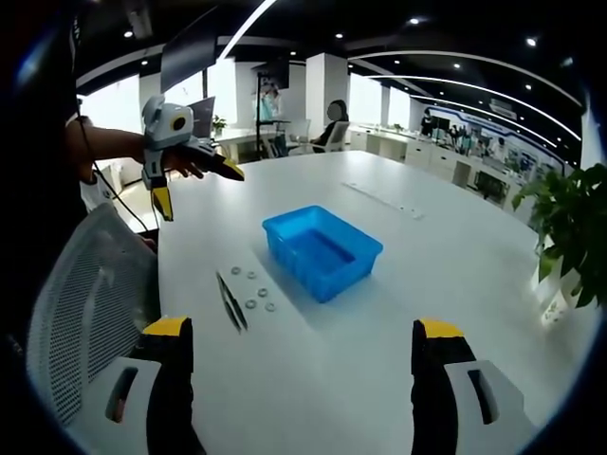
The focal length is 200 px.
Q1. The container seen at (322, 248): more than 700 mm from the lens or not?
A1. nope

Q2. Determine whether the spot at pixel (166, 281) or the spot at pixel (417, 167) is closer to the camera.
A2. spot at pixel (166, 281)

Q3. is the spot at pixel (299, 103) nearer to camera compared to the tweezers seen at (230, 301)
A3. nope

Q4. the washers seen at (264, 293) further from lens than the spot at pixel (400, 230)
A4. nope

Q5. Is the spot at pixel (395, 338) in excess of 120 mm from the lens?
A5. yep

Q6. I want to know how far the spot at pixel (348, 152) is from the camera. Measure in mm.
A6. 1171

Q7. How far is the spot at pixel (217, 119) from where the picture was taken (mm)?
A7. 2895

